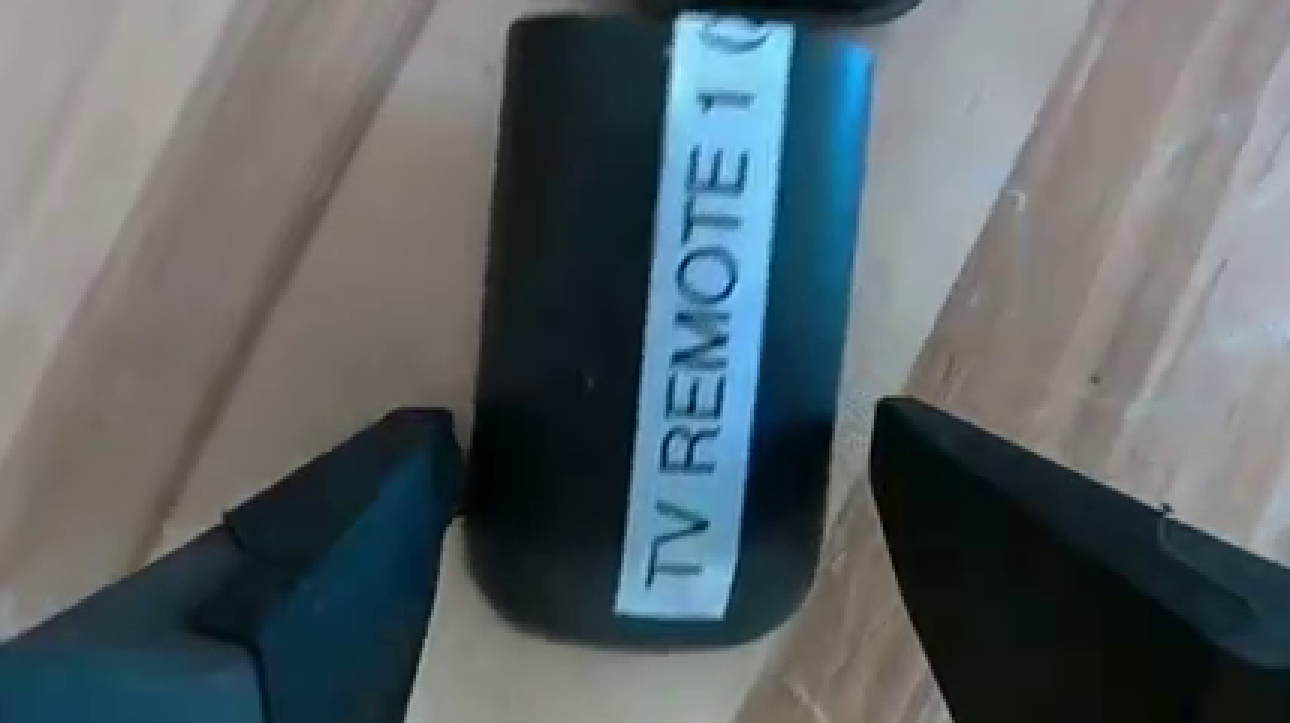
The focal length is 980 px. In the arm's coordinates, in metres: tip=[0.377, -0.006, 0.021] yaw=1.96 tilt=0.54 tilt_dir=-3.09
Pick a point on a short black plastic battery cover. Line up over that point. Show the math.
Short black plastic battery cover: at (667, 317)
Spot straight below the gripper: (670, 448)
Gap right in the image ~ -0.005 m
Gap up in the image ~ 0.012 m
Image right, in the arm's axes = (cos(yaw), sin(yaw)) = (cos(1.96), sin(1.96)) = (-0.379, 0.925)
Image up, in the arm's axes = (-sin(yaw), cos(yaw)) = (-0.925, -0.379)
Move = gap right * image right + gap up * image up = -0.005 * (-0.379, 0.925) + 0.012 * (-0.925, -0.379) = (-0.009, -0.009) m
Target = tip + move = (0.377, -0.006) + (-0.009, -0.009) = (0.368, -0.015) m
Distance to move = sqrt((-0.009)**2 + (-0.009)**2) = 0.013 m
Already lined up (within 0.02 m)? 0.013 < 0.02, so yes
